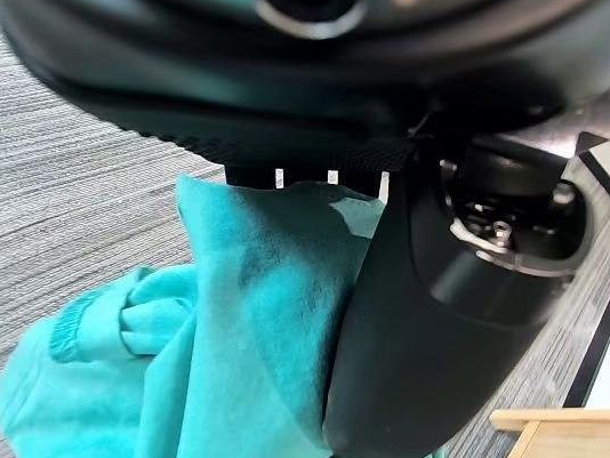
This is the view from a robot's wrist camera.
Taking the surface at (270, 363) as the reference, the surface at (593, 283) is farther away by 79 cm.
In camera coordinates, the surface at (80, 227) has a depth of 51 cm.
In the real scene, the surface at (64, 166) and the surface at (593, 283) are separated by 120 cm, point to point.
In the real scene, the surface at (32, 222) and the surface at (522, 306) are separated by 59 cm, point to point.
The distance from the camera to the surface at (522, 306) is 5 cm.
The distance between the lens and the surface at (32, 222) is 49 cm.
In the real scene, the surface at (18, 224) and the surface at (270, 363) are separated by 54 cm, point to point.
